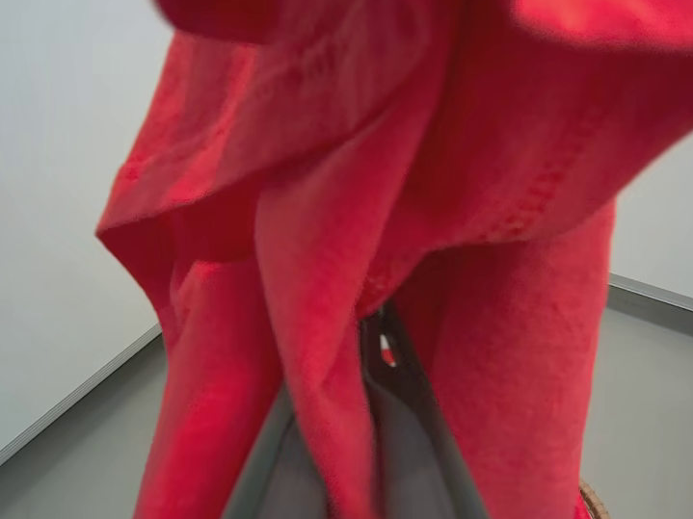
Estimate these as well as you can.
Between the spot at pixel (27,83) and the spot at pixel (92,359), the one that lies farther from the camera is the spot at pixel (92,359).
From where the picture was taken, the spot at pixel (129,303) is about 611 mm away.
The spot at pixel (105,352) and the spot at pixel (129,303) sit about 70 mm from each other.
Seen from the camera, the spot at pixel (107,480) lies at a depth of 563 mm.
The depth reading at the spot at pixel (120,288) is 593 mm.
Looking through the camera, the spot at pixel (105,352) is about 605 mm away.
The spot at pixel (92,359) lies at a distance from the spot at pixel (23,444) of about 123 mm.
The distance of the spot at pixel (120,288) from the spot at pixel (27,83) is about 258 mm.
